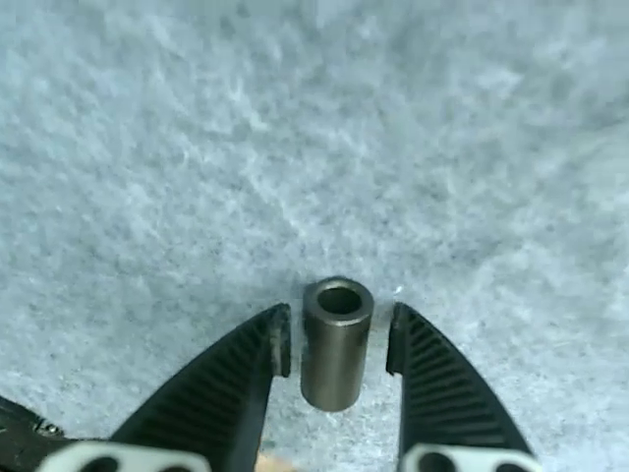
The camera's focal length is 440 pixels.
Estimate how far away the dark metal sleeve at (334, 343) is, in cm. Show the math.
True span ≈ 1.6 cm
Endpoints: (304, 342), (366, 345)
Span in pixels = √((366 - 304)² + (345 - 342)²) = 62 px
Distance = focal length × true span / span in pixels = 440 × 1.6 / 62 = 11.4 cm
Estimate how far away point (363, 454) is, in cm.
15.6
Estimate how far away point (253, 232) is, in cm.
11.1
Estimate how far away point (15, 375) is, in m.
0.154
